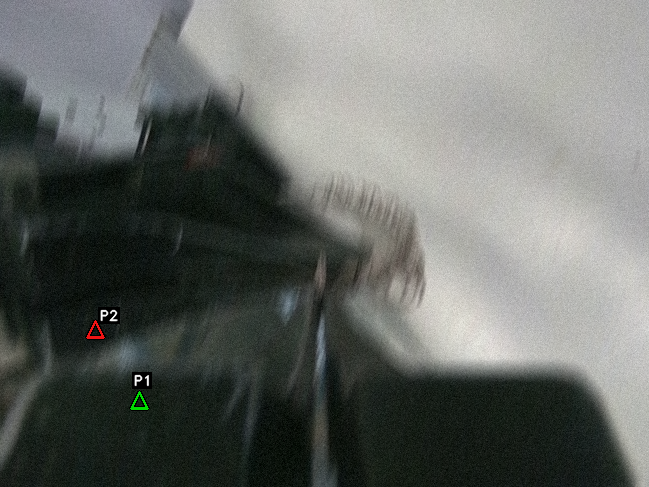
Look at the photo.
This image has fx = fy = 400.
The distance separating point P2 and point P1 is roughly 12.8 cm.
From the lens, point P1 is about 3.2 cm away.
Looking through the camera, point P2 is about 14.0 cm away.
